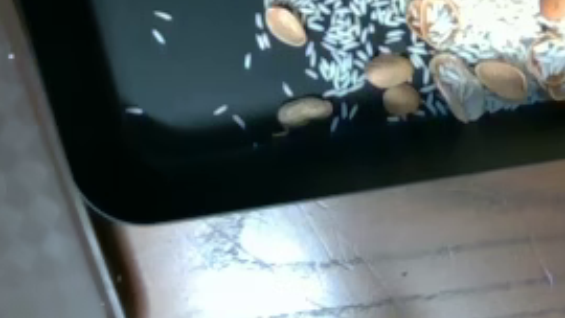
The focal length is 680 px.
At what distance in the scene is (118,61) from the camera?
0.27m

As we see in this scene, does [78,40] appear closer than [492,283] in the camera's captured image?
Yes

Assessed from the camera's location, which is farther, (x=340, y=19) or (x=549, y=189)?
(x=549, y=189)

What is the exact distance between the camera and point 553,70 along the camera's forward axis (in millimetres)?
251

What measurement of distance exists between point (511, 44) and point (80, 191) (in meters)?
0.17

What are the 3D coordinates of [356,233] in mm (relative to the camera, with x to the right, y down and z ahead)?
(31, 31, 286)

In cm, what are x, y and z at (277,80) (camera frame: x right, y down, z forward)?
(-0.2, -3.1, 26.3)

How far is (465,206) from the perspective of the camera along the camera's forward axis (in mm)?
279

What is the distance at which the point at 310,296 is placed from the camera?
298mm

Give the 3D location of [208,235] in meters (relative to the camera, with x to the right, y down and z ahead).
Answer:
(-0.032, 0.032, 0.291)

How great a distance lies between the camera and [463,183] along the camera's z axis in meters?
0.28

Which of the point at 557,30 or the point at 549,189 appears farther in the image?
the point at 549,189

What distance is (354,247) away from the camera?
11.37 inches

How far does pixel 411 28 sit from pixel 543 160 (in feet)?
0.22

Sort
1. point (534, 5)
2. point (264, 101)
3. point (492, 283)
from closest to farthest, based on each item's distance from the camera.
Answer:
1. point (534, 5)
2. point (264, 101)
3. point (492, 283)

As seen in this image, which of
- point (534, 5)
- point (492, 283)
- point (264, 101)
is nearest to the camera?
point (534, 5)

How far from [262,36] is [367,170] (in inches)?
2.53

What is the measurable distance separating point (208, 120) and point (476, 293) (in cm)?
13.5

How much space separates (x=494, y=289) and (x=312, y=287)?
0.08 m

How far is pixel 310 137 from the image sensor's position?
269 mm

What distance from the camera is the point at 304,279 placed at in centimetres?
29.5

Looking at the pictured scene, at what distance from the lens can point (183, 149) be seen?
0.28 m
